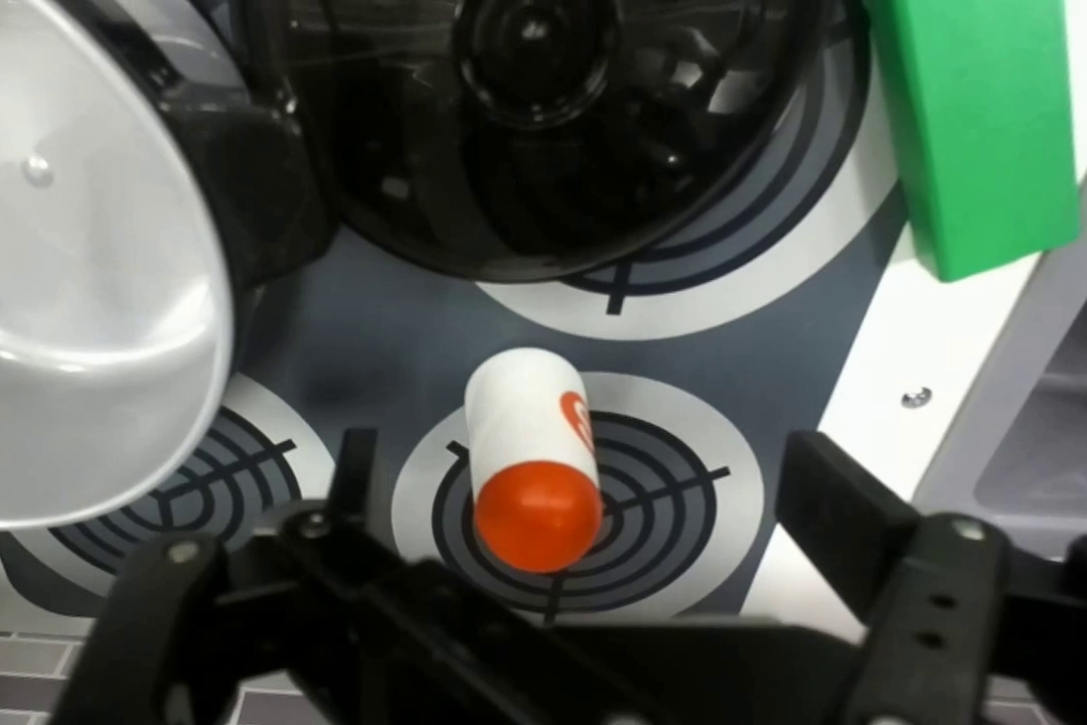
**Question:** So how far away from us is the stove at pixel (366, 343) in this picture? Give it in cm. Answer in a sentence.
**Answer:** The estimated depth of the stove at pixel (366, 343) from the camera is 20.9 cm.

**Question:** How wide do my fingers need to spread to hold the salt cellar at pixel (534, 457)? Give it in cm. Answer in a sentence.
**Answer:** The real-world width of the salt cellar at pixel (534, 457) is close to 3.1 cm.

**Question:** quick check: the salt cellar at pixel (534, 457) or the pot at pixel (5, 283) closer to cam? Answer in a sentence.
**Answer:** Comparing the salt cellar at pixel (534, 457) with the pot at pixel (5, 283), the nearer to the camera is the salt cellar.

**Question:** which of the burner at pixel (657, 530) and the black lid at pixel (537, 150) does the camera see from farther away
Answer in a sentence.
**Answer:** Between the black lid at pixel (537, 150) and the burner at pixel (657, 530), the one that lies farther from the camera is the burner.

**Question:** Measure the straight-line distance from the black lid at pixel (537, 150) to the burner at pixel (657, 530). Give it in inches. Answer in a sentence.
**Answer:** Measured in 3D, the distance from the black lid at pixel (537, 150) to the burner at pixel (657, 530) is 5.5 in.

